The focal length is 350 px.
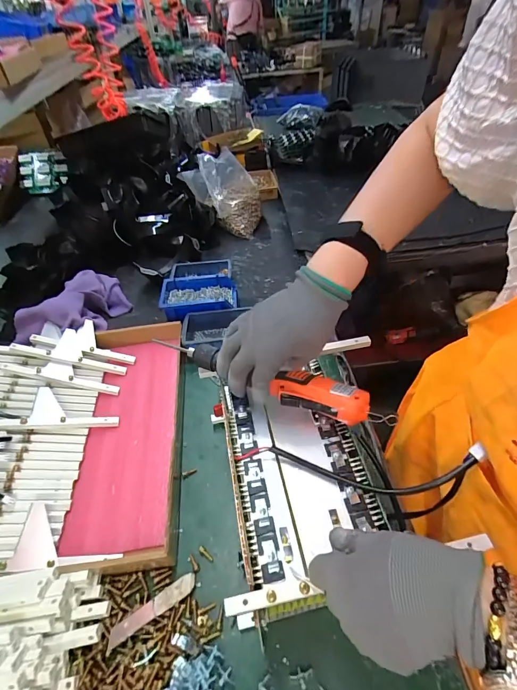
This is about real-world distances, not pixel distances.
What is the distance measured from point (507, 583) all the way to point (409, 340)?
3.502 ft

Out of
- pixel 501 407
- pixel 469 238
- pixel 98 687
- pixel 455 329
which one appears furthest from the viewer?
pixel 455 329

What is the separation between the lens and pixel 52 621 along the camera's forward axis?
380 mm

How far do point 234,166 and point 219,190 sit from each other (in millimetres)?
77

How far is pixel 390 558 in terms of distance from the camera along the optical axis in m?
0.265

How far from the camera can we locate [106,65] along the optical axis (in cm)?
140.8

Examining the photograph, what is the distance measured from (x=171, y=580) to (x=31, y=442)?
0.981 feet

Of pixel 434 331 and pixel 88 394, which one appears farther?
pixel 434 331

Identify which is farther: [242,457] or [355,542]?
[242,457]

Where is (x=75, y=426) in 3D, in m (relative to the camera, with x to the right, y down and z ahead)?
(-0.295, 0.131, 0.564)

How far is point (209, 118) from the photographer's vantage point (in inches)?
55.78

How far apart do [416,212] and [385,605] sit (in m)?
0.381

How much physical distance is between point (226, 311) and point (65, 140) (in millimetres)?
1072

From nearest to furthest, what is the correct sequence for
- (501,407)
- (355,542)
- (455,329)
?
(501,407) < (355,542) < (455,329)

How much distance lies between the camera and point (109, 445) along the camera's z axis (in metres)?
0.567

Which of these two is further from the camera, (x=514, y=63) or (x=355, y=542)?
(x=355, y=542)

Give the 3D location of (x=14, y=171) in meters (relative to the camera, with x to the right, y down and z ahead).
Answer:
(-0.940, -0.668, 1.346)

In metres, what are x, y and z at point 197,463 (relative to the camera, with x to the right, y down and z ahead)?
(-0.094, 0.184, 0.542)

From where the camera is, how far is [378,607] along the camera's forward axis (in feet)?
0.850

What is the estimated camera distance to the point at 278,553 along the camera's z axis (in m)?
0.335

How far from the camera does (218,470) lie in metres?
0.530

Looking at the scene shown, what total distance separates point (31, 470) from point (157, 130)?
1.259 m

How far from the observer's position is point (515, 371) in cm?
25.1
